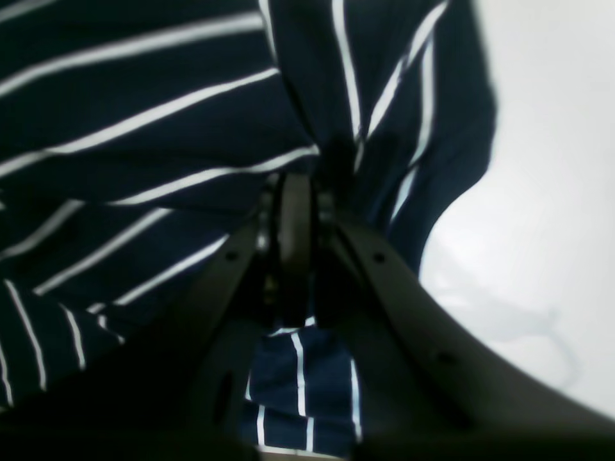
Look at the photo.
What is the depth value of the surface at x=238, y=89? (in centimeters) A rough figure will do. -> 14 centimeters
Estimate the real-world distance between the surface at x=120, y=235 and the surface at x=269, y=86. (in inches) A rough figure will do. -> 4 inches
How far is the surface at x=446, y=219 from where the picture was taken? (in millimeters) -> 152 millimeters
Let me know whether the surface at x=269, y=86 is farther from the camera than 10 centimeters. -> Yes
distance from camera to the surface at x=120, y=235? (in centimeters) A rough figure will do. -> 17 centimeters
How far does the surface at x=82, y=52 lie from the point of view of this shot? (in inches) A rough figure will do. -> 6 inches
